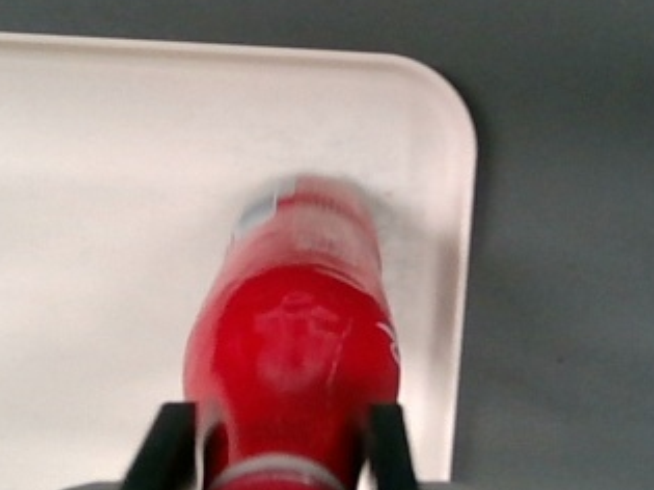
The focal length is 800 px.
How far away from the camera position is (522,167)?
0.939 feet

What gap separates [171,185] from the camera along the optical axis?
11.62 inches

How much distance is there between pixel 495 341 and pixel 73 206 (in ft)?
0.538

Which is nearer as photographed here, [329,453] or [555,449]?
[329,453]

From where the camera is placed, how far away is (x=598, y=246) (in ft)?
0.948

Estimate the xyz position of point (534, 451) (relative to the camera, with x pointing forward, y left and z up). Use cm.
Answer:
(30.2, -7.6, -7.6)

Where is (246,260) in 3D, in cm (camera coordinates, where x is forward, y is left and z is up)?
(19.1, 1.9, -0.3)

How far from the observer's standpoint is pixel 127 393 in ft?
1.014

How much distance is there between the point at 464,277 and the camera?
29.3cm

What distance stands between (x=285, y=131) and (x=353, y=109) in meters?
0.026

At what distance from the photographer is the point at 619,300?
29.2 cm

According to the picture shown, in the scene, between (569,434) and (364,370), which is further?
(569,434)

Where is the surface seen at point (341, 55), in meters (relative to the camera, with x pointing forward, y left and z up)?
(0.281, -0.005, 0.068)

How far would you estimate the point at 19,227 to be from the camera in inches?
11.89

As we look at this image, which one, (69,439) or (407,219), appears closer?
(407,219)

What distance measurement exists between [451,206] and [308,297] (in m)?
0.137

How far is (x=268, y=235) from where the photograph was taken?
0.210m

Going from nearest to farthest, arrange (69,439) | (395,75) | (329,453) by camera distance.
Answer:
(329,453) < (395,75) < (69,439)

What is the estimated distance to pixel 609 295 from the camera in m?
0.292

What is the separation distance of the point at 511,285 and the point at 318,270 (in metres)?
0.140

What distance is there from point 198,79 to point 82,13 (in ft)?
0.164

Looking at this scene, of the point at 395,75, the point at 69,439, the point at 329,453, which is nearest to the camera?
the point at 329,453

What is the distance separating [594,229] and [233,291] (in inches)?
6.49
